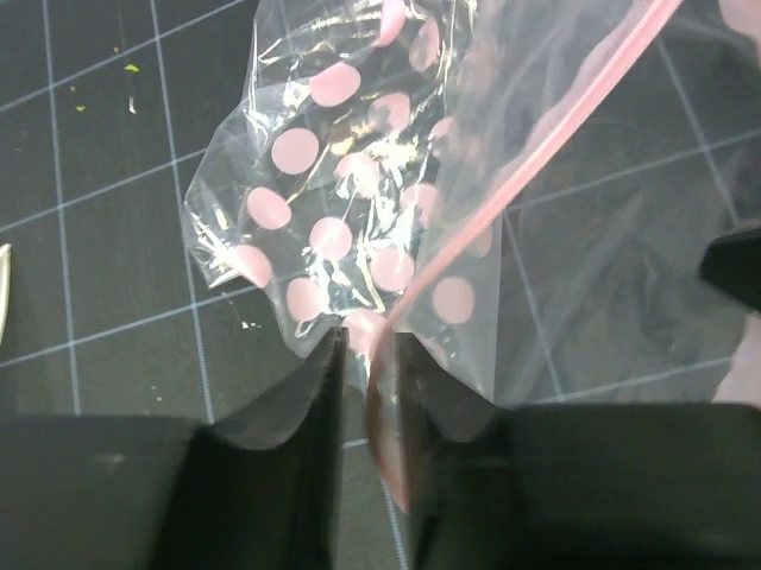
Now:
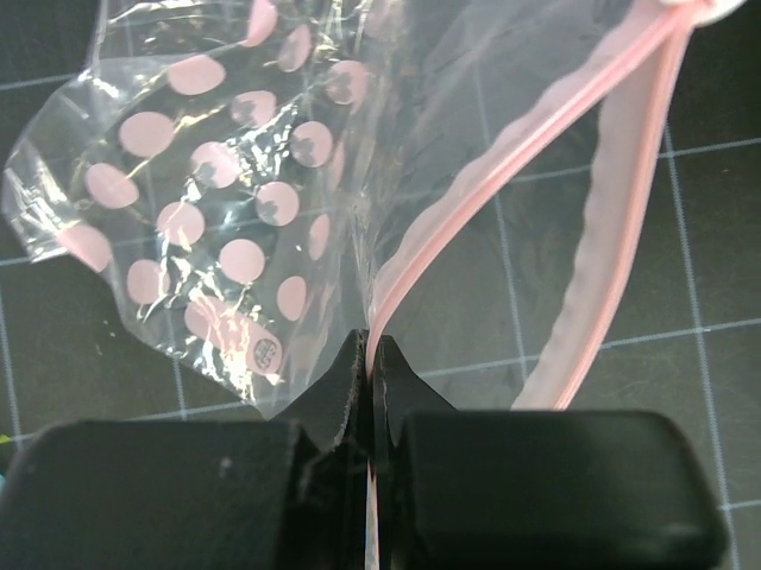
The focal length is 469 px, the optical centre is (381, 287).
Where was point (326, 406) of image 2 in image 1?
on the gripper
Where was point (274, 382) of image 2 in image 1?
hidden
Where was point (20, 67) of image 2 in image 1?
[96, 180]
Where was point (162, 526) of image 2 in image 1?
on the gripper
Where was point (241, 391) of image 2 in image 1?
hidden
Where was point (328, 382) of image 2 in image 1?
on the gripper
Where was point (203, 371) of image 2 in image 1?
hidden
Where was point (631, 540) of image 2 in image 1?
on the gripper
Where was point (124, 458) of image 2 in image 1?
on the gripper
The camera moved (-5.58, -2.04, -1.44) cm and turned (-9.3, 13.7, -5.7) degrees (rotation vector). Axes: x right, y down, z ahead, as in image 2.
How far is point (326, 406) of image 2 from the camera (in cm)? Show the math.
In image 1: it moves with the camera, so can't triangulate
Estimated depth ≈ 8.9 cm
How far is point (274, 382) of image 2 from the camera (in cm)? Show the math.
In image 1: hidden, so can't triangulate
Estimated depth ≈ 29.2 cm
